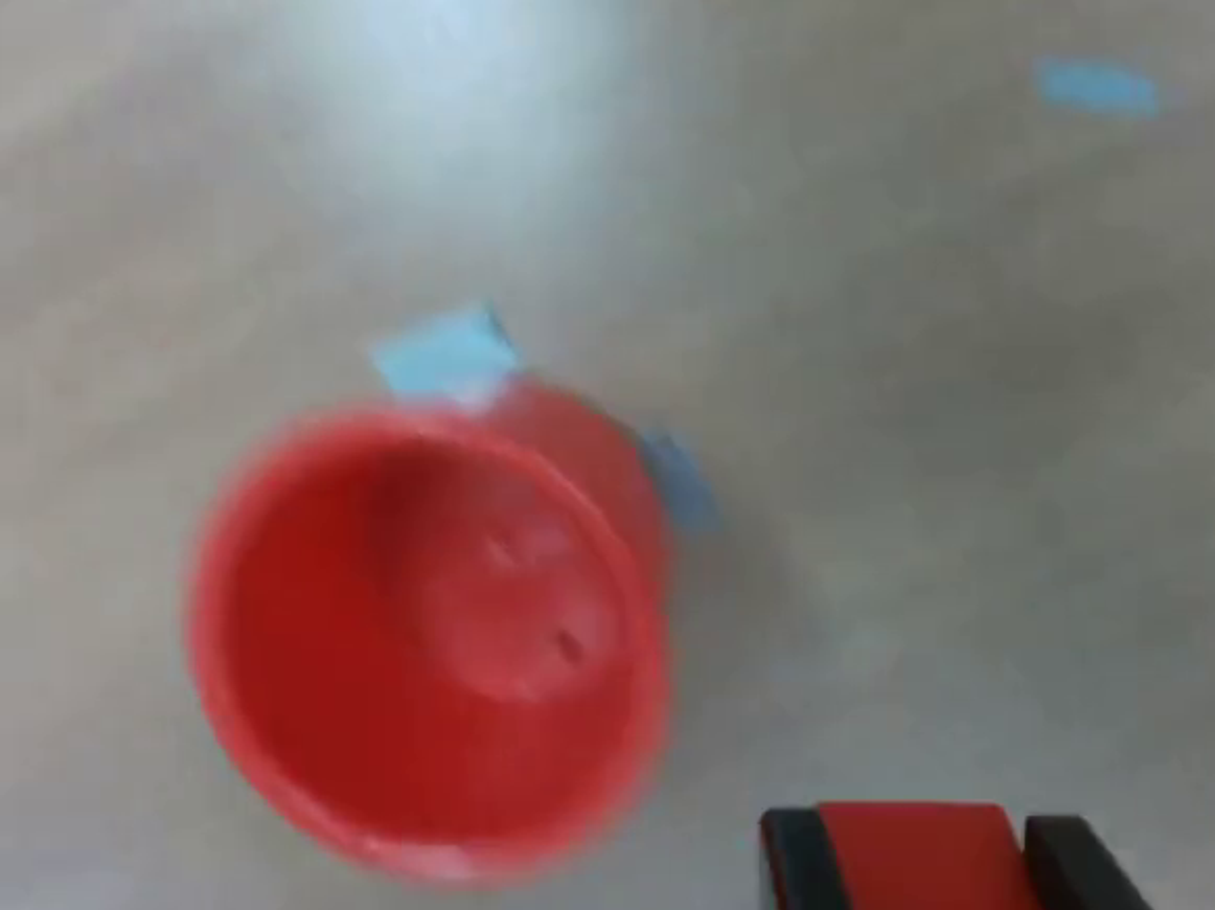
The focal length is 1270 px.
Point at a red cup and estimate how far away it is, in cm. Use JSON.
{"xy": [425, 634], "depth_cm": 32.1}
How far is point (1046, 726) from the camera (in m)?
0.312
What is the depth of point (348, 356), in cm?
31.3
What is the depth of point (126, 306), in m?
0.318
